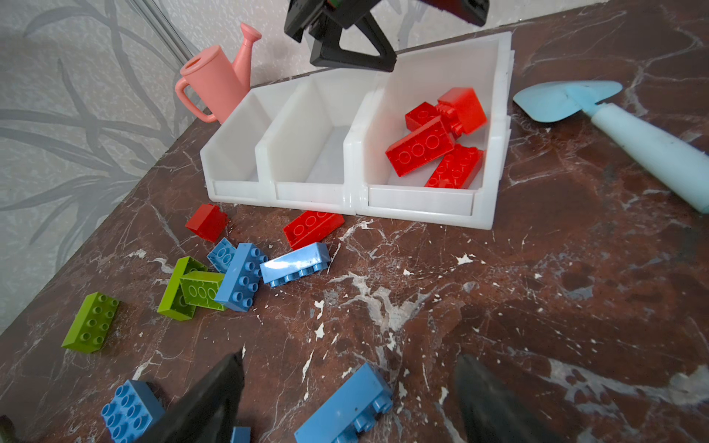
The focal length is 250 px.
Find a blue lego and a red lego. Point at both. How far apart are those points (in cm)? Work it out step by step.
Blue lego: pixel (240, 283), depth ≈ 26.1 cm
Red lego: pixel (314, 225), depth ≈ 27.6 cm
Difference across the image ≈ 9.4 cm
Depth difference = 27.6 - 26.1 = 1.5 cm
Straight-line distance = √(difference across the image² + depth difference²) = √(9.4² + 1.5²) = 9.5 cm
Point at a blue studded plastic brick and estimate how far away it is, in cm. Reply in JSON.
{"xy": [343, 417], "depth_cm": 16.0}
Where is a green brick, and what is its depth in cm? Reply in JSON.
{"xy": [87, 334], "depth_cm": 31.2}
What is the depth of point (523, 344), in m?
0.17
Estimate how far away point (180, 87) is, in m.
0.52
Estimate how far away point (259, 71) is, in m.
0.67
